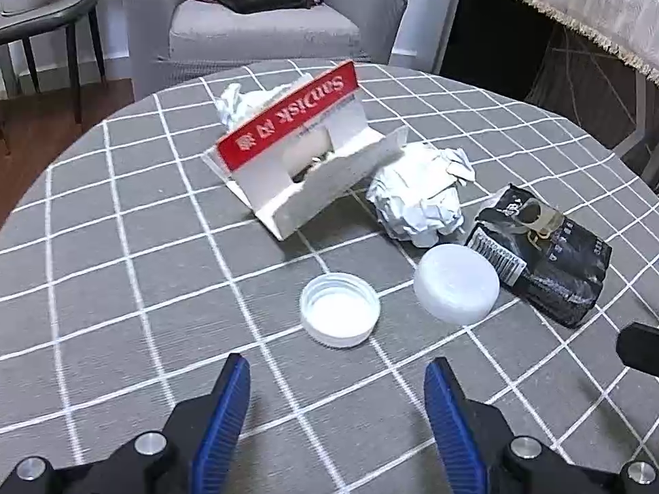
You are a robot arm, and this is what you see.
Sliding the black packet @ x=542, y=256 straight sideways out of the frame, which way is the longer trip, left or right?
Left.
If some code reports x(the black packet @ x=542, y=256) < x(the crumpled foil ball) for this photo, which way across the image, right or left, does its x-axis run?
Left.
Is it false that the grey checked cloth @ x=134, y=284 sits right of the photo's centre?
Yes.
Would the grey checked cloth @ x=134, y=284 have to move leftward in the picture to reach its centre?
No.
